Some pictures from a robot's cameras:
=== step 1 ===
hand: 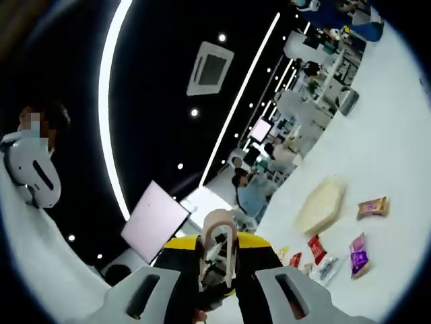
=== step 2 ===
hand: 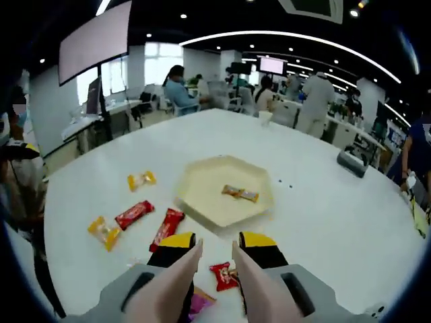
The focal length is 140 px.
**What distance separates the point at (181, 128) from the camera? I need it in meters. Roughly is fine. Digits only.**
0.6

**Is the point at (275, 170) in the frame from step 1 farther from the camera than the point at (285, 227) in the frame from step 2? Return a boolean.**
True

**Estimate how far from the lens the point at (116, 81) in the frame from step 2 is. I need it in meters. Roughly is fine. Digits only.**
3.0

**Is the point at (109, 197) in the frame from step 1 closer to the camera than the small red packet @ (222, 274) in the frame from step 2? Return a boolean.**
False

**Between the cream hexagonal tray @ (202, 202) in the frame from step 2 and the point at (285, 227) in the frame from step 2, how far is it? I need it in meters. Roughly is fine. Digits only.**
0.2

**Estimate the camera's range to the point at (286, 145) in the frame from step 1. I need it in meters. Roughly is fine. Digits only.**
2.3

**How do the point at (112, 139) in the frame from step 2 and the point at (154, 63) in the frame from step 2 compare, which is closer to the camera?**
point at (112, 139) in the frame from step 2

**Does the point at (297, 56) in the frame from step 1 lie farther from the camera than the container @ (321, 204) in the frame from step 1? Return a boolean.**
True

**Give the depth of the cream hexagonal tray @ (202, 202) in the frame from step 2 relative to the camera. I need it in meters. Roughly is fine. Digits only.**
0.3

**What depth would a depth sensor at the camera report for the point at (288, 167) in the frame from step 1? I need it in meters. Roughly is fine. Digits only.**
2.2

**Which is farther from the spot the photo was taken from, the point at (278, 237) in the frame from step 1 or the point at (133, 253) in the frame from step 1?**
point at (133, 253) in the frame from step 1

